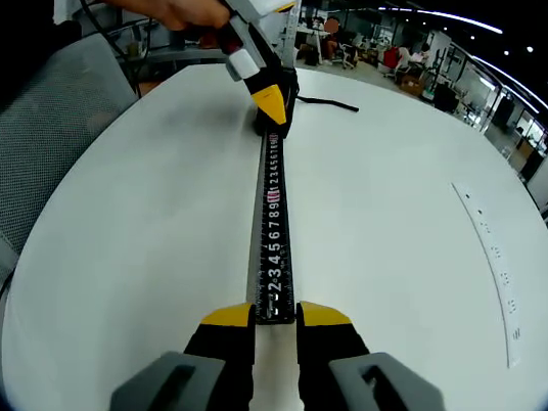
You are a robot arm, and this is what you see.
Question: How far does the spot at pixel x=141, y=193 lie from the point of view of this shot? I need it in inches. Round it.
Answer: Along the camera's viewing axis, the spot at pixel x=141, y=193 is 7 in out.

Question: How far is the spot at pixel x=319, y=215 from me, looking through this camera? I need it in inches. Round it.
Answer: The depth of the spot at pixel x=319, y=215 is 8 in.

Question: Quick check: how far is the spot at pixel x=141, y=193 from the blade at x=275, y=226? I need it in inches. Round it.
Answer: The direct distance between the spot at pixel x=141, y=193 and the blade at x=275, y=226 works out to 5 in.

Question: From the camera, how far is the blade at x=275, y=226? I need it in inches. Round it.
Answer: The image puts the blade at x=275, y=226 at a depth of 6 in.

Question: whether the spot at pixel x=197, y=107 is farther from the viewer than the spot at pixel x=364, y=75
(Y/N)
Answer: N

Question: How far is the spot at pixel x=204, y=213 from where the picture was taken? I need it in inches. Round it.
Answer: The spot at pixel x=204, y=213 lies at roughly 7 in from the camera.

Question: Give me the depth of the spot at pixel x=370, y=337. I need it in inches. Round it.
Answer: Measured from the camera, the spot at pixel x=370, y=337 is 5 in away.

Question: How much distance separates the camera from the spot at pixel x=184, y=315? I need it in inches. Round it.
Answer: The estimated depth of the spot at pixel x=184, y=315 from the camera is 5 in.

